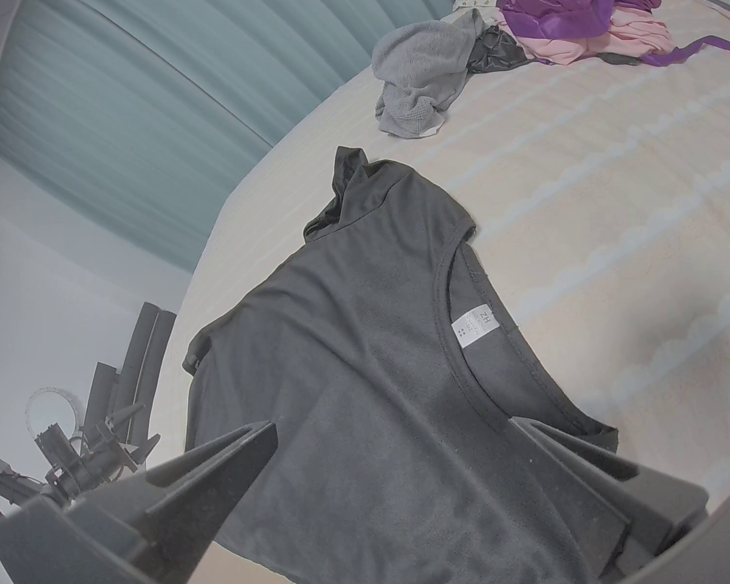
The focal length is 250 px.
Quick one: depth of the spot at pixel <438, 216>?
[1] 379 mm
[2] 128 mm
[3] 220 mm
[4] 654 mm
[3]
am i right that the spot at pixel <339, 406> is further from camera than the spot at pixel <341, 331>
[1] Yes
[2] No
[2]
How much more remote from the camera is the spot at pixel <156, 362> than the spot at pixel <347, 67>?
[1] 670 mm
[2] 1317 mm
[1]
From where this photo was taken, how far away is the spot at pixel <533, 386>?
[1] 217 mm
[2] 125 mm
[2]
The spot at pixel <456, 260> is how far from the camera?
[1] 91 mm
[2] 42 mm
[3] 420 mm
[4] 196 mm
[4]
